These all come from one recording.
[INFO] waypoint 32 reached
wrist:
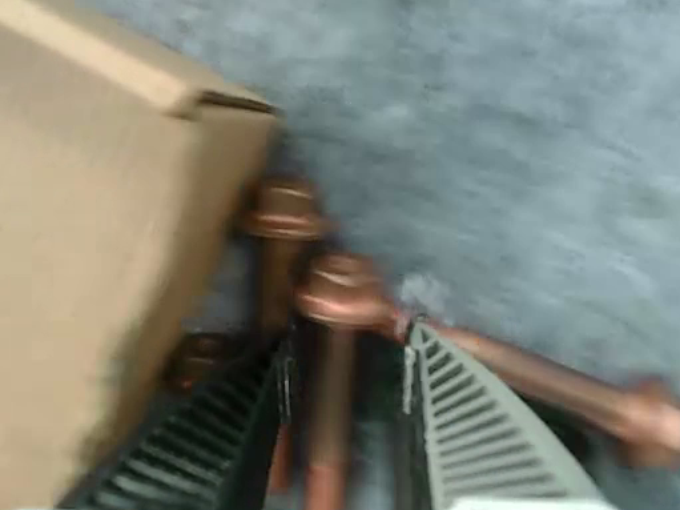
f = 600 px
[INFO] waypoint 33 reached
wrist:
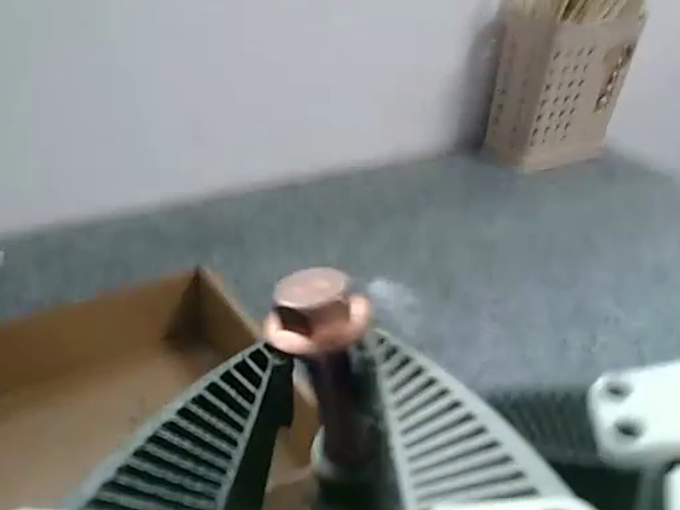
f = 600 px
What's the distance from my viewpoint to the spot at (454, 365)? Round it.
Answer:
0.39 meters
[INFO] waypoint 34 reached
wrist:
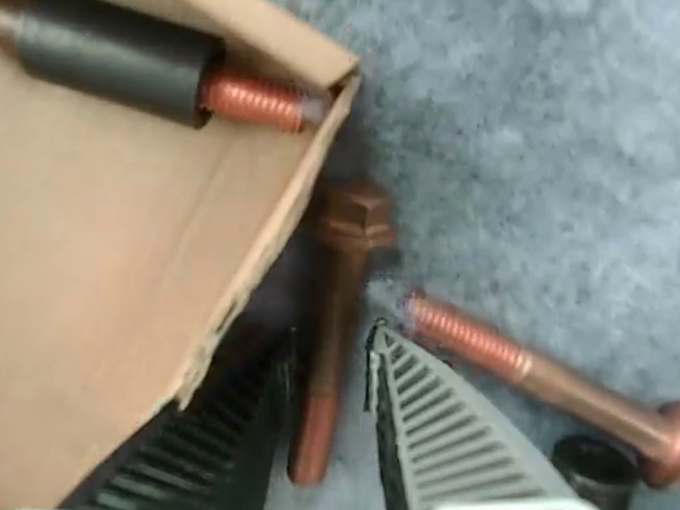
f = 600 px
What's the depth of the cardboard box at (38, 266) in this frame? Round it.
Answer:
0.14 meters
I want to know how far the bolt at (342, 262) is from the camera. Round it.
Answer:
0.13 meters
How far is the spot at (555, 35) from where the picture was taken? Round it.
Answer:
0.12 meters
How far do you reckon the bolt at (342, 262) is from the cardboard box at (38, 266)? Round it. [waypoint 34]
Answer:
0.07 meters
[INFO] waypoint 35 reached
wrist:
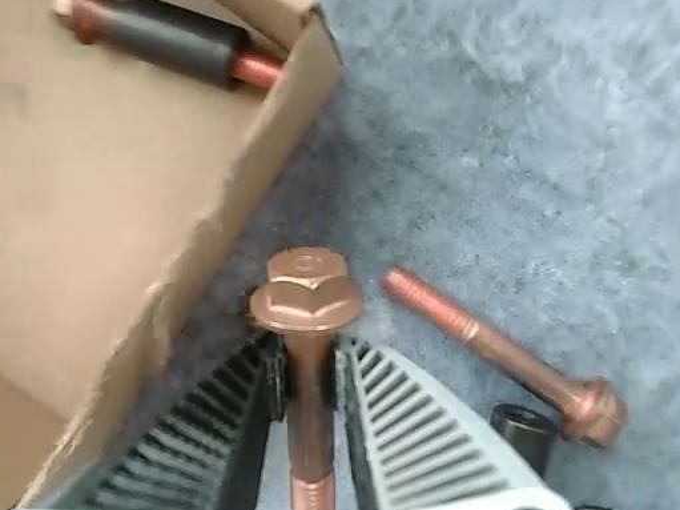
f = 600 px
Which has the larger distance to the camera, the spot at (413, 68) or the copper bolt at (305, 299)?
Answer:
the spot at (413, 68)
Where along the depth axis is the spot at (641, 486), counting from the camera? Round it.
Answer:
0.18 meters
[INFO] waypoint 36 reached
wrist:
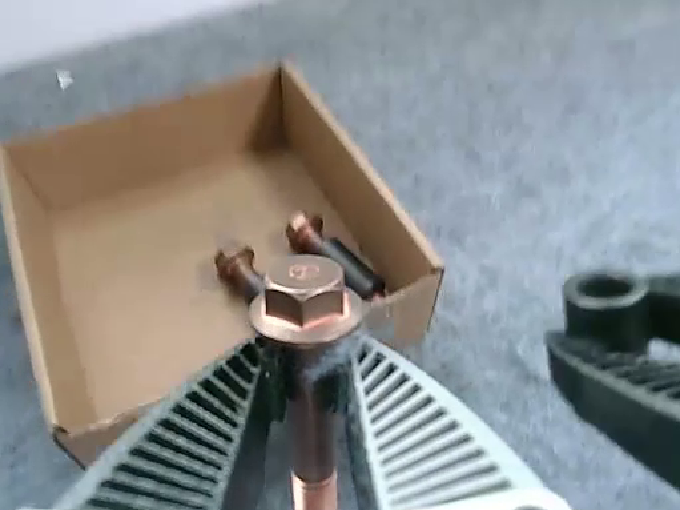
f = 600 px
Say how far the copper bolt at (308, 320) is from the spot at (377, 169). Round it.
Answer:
0.24 meters
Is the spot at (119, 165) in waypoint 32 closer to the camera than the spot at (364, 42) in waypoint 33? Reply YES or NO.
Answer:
YES
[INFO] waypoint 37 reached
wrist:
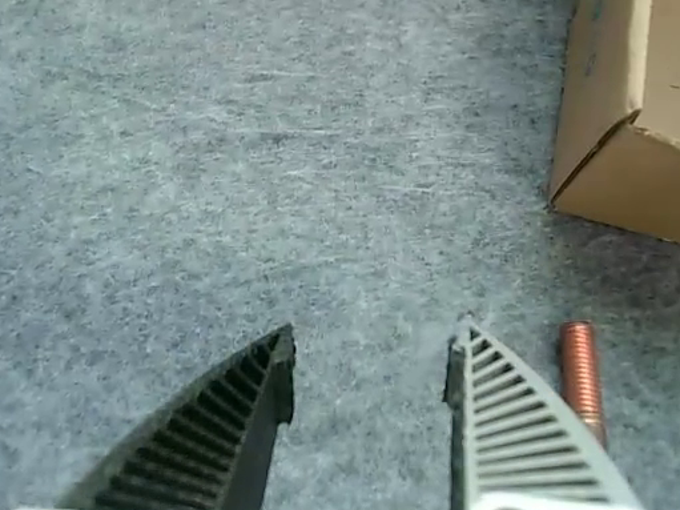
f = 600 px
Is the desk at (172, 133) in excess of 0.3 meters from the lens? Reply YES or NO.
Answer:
NO
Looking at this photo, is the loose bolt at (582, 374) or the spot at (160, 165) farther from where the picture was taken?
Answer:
the spot at (160, 165)
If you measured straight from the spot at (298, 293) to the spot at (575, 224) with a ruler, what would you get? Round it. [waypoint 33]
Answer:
0.50 meters
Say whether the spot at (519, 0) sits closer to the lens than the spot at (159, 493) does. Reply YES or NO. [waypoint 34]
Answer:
NO
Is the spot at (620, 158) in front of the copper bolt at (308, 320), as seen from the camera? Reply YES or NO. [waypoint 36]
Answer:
NO
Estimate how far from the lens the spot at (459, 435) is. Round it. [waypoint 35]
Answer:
0.10 meters
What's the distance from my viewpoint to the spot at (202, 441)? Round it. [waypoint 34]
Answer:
0.10 meters
